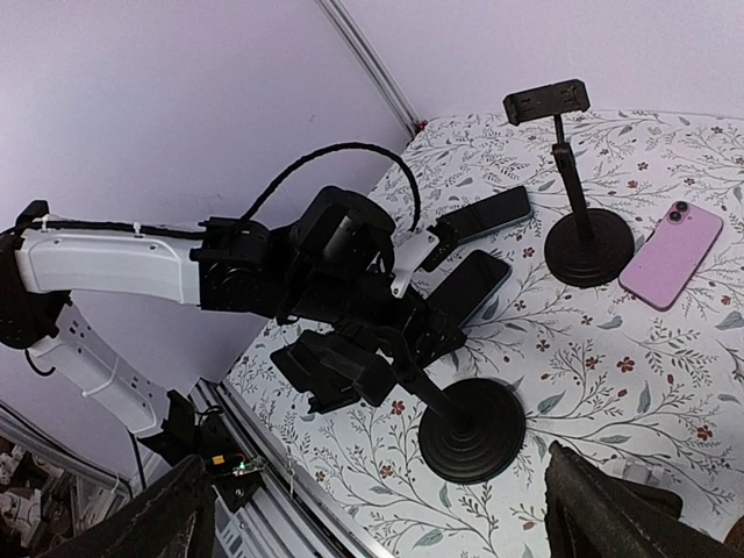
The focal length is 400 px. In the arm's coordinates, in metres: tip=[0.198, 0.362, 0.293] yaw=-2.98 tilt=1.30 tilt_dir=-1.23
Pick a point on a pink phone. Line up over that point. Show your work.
Pink phone: at (657, 273)
Spot straight below the gripper: (557, 540)
Gap right in the picture ≈ 0.179 m
Gap up in the picture ≈ 0.216 m
Picture right, in the arm's axes = (cos(yaw), sin(yaw)) = (cos(-2.98), sin(-2.98)) = (-0.987, -0.161)
Picture up, in the arm's axes = (-sin(yaw), cos(yaw)) = (0.161, -0.987)
Move = gap right * picture right + gap up * picture up = 0.179 * (-0.987, -0.161) + 0.216 * (0.161, -0.987) = (-0.142, -0.242) m
Target = tip + move = (0.198, 0.362) + (-0.142, -0.242) = (0.056, 0.120) m
Distance to move = sqrt((-0.142)^2 + (-0.242)^2) = 0.281 m
Lined up before the move (within 0.02 m)? 0.281 >= 0.02, so no
